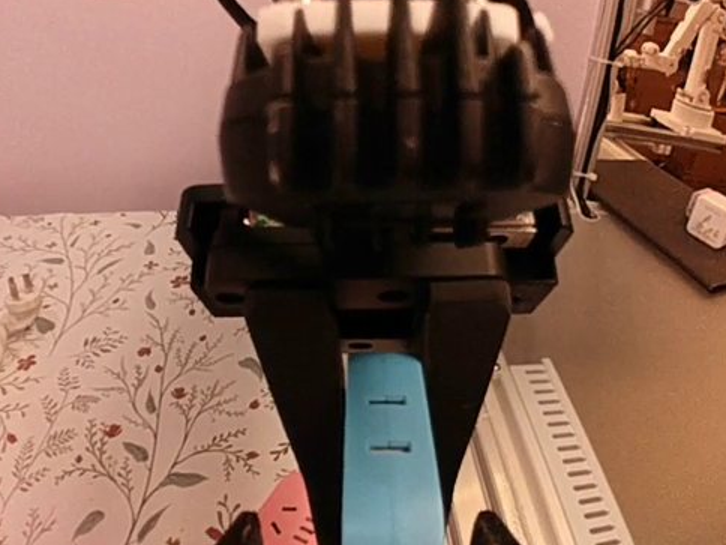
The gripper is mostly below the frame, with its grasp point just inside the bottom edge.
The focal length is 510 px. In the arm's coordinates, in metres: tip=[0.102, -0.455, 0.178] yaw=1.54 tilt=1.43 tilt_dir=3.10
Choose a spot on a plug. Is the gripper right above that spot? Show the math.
Plug: pixel (26, 302)
Where the gripper would land: (367, 538)
Offset right in the image: about -0.275 m
Offset up in the image: about 0.242 m
Image right, in the arm's axes = (cos(yaw), sin(yaw)) = (cos(1.54), sin(1.54)) = (0.031, 1.000)
Image up, in the arm's axes = (-sin(yaw), cos(yaw)) = (-1.000, 0.031)
Move = offset right * image right + offset up * image up = -0.275 * (0.031, 1.000) + 0.242 * (-1.000, 0.031) = (-0.251, -0.267) m
Goal = tip + move = (0.102, -0.455) + (-0.251, -0.267) = (-0.149, -0.722) m
Distance to move = sqrt((-0.251)^2 + (-0.267)^2) = 0.366 m
Lined up (within 0.02 m)? 0.366 >= 0.02, so no
